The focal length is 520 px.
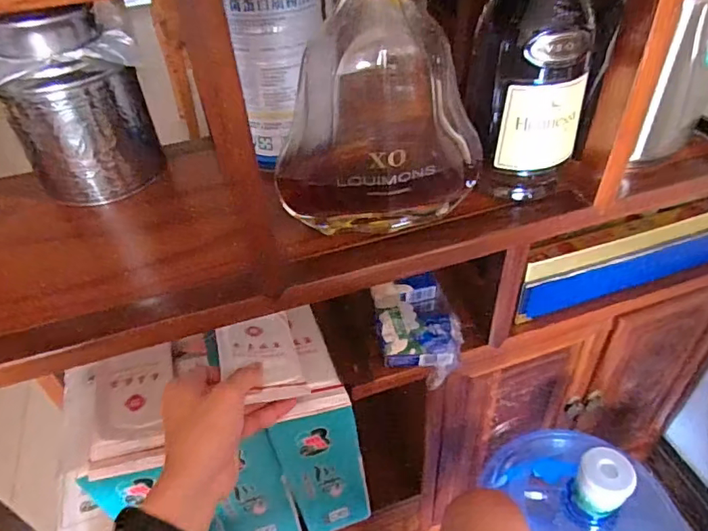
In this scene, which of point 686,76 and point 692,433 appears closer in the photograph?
point 686,76

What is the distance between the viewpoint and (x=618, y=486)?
550 millimetres

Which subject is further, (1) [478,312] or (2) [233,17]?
(1) [478,312]

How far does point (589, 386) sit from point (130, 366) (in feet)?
1.905

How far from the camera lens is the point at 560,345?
62.6 cm

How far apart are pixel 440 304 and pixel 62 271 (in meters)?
0.393

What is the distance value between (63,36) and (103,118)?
7.4 cm

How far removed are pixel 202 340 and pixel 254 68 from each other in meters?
0.290

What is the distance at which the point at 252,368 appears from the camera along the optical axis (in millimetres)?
481

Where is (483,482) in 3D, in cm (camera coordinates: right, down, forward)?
(17.7, 29.6, 71.2)

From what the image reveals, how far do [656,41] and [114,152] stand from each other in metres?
0.479

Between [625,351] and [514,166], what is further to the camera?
[625,351]

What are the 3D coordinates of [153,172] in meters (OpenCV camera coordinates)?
(-0.213, -0.099, 0.554)

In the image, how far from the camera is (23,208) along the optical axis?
1.712 feet

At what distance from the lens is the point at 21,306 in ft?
1.588

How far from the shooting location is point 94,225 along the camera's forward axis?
53.9cm

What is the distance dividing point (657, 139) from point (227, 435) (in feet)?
1.546

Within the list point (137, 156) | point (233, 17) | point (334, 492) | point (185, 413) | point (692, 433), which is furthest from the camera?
point (692, 433)

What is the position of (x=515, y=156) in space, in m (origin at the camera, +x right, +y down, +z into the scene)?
(0.138, -0.093, 0.446)

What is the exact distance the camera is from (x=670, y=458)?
926 mm

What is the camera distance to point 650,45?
14.87 inches

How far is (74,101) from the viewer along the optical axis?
0.472 metres

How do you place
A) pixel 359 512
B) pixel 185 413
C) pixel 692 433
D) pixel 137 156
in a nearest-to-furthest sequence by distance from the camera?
pixel 185 413 → pixel 137 156 → pixel 359 512 → pixel 692 433
